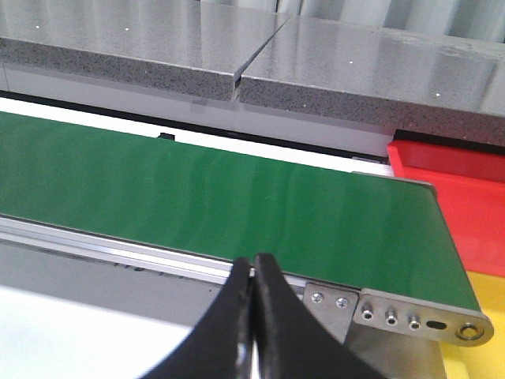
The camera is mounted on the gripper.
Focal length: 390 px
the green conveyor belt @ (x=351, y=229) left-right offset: 7.3 cm to the right
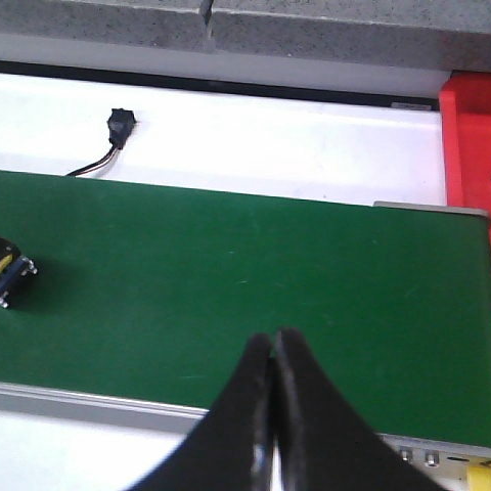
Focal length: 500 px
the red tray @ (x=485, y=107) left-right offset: 19.3 cm to the right
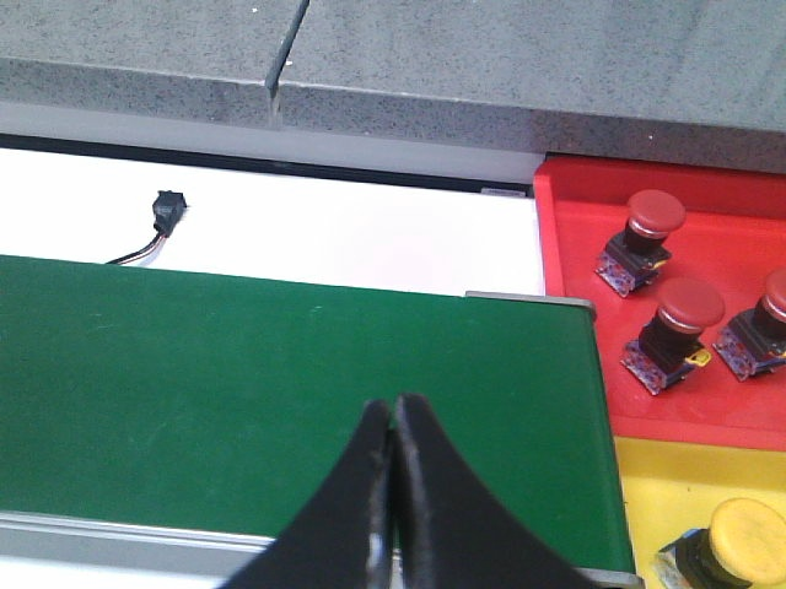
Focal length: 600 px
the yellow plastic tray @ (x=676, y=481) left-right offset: 16.6 cm to the right
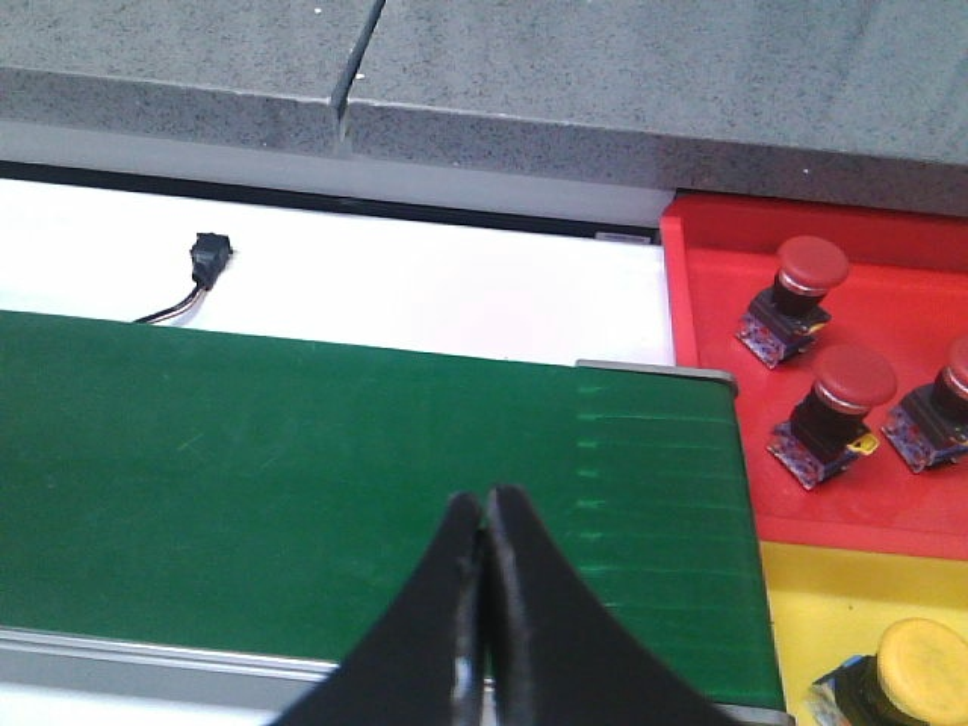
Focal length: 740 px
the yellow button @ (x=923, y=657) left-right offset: 15.7 cm to the right
